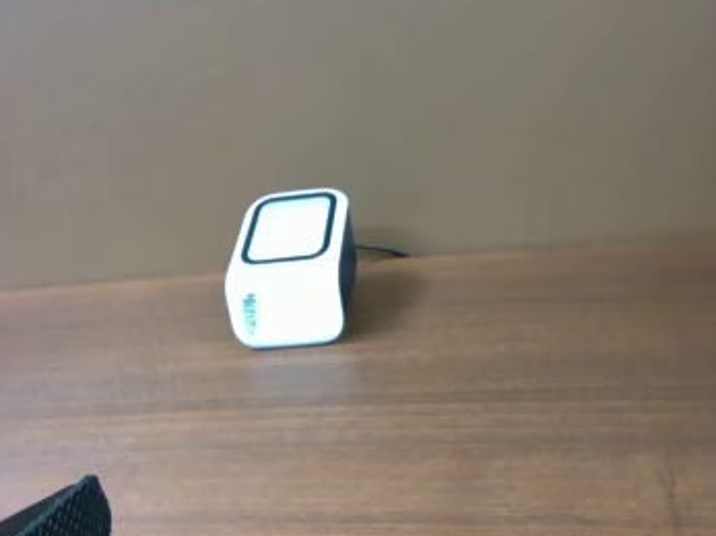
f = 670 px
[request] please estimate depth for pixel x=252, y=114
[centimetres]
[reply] 61.8 cm
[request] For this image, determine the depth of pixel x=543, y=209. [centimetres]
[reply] 60.1 cm
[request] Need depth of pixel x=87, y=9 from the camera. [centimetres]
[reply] 60.7 cm
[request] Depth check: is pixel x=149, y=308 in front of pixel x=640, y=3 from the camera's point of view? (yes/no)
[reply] no
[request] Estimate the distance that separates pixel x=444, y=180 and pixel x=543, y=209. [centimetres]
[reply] 9.5 cm
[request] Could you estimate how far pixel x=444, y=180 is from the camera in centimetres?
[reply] 60.8 cm
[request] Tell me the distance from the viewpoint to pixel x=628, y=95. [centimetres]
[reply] 54.2 cm
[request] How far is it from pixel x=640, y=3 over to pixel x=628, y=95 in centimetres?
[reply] 7.3 cm
